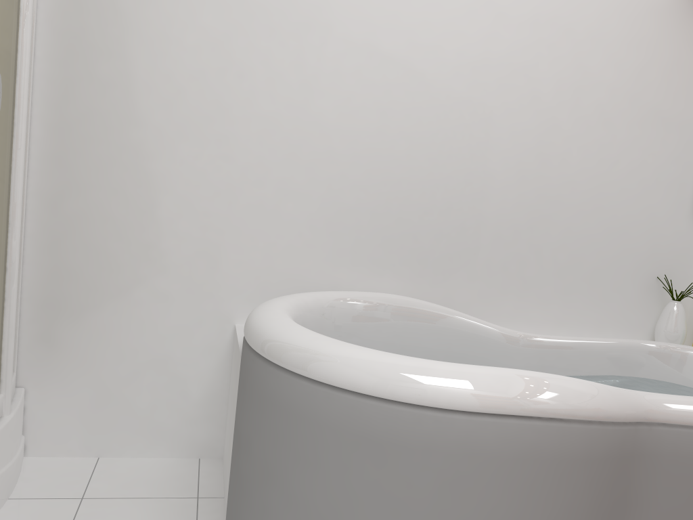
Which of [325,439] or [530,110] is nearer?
[325,439]

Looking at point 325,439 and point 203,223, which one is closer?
point 325,439

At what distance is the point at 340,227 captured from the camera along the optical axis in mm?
2120

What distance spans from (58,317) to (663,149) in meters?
2.31

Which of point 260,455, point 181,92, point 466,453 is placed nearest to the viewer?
point 466,453

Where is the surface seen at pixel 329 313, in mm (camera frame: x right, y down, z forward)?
(-55, 169, 1907)

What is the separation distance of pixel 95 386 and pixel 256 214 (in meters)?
0.79

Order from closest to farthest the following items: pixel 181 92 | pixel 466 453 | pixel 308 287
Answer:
1. pixel 466 453
2. pixel 181 92
3. pixel 308 287

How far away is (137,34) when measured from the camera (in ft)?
6.22

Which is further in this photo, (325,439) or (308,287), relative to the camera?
(308,287)

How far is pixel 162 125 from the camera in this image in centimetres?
195

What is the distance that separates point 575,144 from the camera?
2.28 meters

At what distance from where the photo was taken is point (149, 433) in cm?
206

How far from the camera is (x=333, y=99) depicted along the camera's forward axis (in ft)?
6.75

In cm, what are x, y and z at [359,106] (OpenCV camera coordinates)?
(4, -53, 208)

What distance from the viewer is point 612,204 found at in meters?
2.34

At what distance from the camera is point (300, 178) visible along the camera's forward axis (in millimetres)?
2067

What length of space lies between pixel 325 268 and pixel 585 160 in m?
1.09

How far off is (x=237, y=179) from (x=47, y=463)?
112 centimetres

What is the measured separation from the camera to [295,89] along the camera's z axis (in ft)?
6.64

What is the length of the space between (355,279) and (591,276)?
3.13 feet

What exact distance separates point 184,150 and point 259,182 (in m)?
0.26

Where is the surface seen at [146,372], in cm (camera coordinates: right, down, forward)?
(-68, 38, 203)
